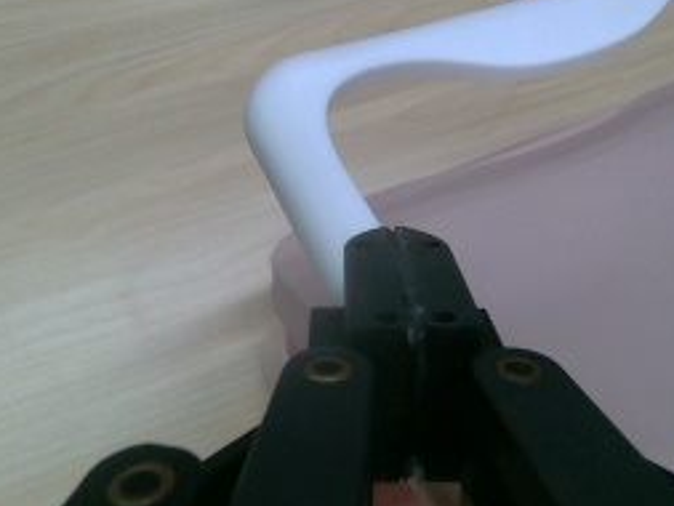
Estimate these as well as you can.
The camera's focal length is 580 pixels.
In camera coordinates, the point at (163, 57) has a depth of 14.0 inches.
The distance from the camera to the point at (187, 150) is 13.6 inches.
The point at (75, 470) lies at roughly 11.7 inches from the camera.
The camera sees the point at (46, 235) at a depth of 12.5 inches.
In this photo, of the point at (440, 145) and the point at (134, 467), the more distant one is the point at (440, 145).
